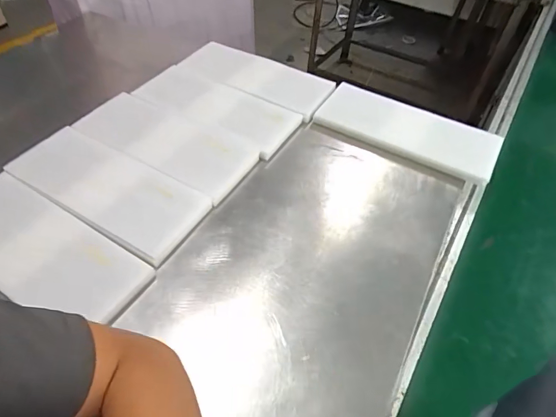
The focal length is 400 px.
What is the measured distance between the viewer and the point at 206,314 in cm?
61.7

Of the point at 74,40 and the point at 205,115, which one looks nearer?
the point at 205,115

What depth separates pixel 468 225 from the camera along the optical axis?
2.562ft

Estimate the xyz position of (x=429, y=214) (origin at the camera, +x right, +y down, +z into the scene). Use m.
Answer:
(0.285, 0.010, 0.758)

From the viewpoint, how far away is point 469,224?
785mm

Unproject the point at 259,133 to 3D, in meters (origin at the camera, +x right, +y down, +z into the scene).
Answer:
(-0.041, -0.165, 0.864)

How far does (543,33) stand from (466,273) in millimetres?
1091

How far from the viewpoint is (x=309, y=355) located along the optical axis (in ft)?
1.90

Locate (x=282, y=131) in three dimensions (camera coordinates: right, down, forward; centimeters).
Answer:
(0.9, -17.3, 88.1)

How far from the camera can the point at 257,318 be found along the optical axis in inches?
24.16

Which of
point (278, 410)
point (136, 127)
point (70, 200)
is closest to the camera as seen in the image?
point (278, 410)

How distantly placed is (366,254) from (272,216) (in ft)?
0.60

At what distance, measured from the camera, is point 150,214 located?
0.70 meters

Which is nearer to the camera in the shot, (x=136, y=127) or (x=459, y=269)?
(x=459, y=269)

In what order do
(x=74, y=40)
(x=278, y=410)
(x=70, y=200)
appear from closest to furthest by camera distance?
(x=278, y=410)
(x=70, y=200)
(x=74, y=40)

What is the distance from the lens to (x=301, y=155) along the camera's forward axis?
2.790 ft

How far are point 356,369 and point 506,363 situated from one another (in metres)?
0.24

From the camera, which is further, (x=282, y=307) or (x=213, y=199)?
(x=213, y=199)

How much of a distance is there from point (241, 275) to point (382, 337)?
0.777 ft

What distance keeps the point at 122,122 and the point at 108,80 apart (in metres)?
0.36

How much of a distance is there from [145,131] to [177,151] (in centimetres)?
11.2

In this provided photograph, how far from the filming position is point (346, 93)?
95.4cm

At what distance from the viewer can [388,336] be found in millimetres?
594
